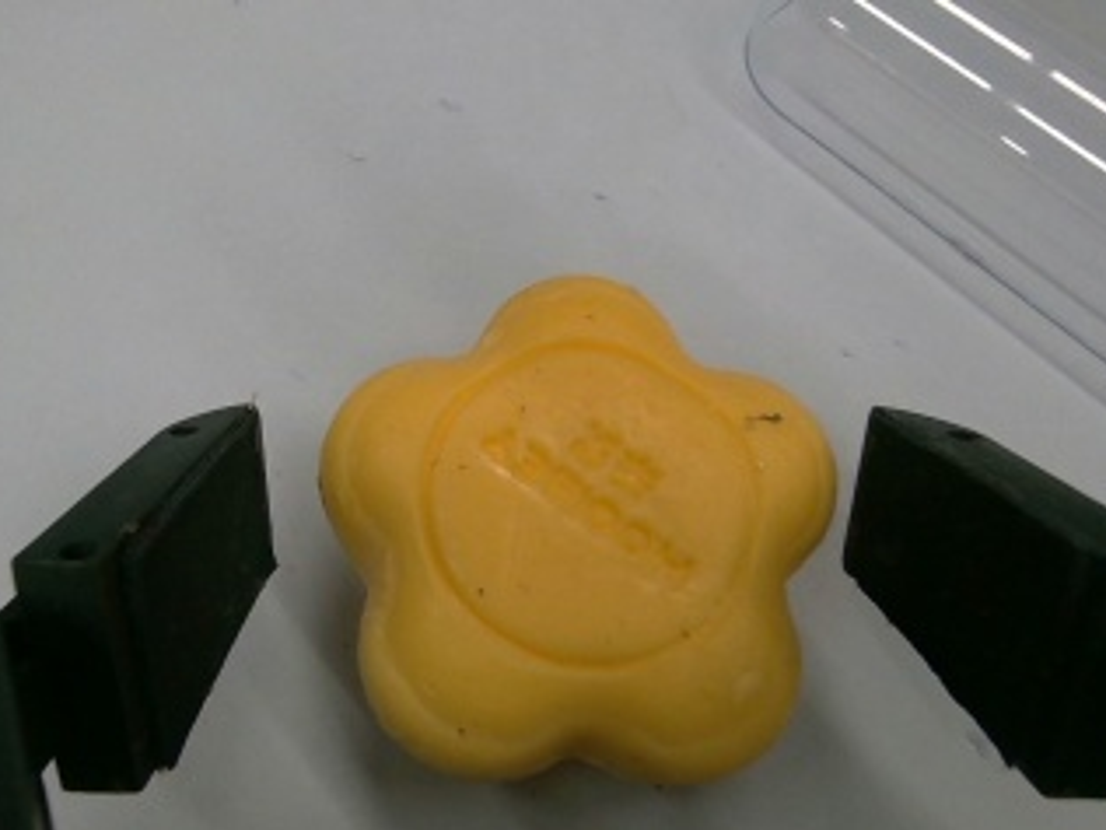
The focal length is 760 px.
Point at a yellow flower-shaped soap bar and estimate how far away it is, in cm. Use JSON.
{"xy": [579, 481], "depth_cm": 8.5}
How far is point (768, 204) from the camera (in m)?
0.14
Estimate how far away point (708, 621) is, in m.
0.08
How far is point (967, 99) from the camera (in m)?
0.16
